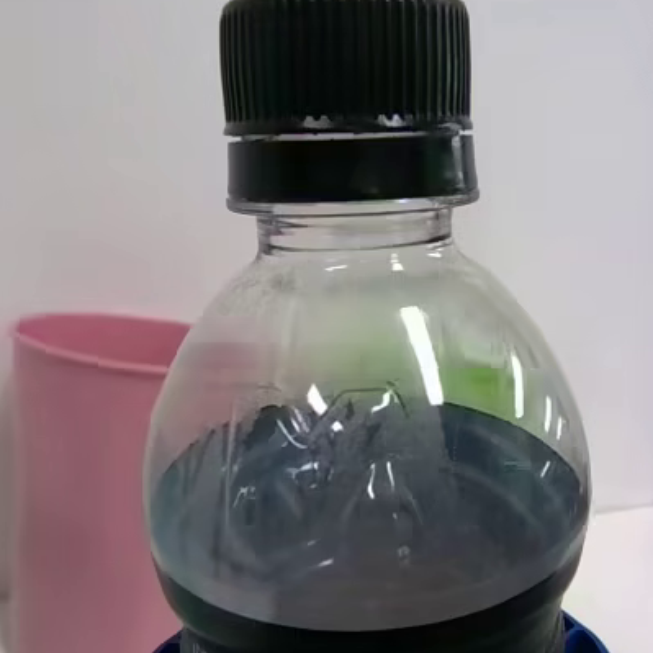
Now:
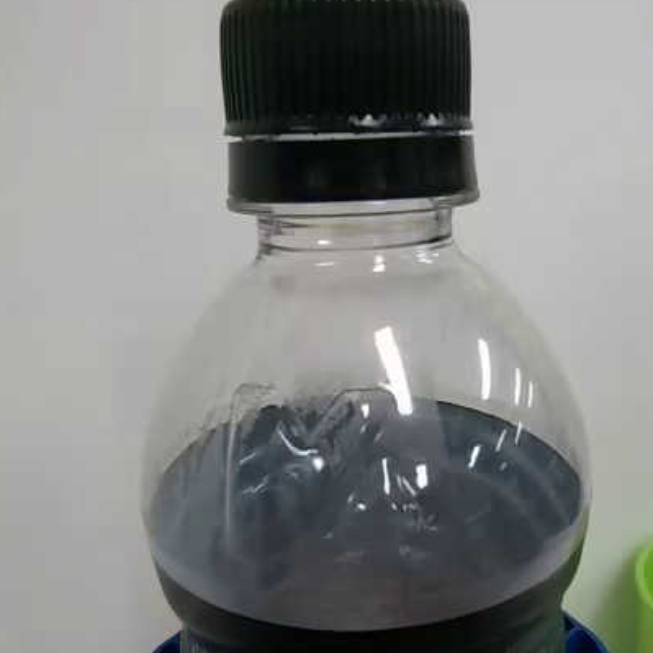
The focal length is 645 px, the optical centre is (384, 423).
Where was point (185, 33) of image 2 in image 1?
out of view
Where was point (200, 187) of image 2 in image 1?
out of view
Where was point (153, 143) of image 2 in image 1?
out of view
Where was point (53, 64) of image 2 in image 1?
out of view
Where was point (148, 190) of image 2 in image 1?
out of view
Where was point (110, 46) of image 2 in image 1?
out of view
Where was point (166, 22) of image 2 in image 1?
out of view
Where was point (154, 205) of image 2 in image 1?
out of view
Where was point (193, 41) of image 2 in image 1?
out of view
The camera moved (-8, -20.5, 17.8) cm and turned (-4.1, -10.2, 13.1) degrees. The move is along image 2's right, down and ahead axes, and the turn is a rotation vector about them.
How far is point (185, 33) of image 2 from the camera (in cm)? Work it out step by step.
Match in image 1: out of view, so can't triangulate
Depth by eye ≈ 22.7 cm
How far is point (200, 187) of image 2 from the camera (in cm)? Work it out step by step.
Match in image 1: out of view, so can't triangulate
Depth by eye ≈ 23.9 cm
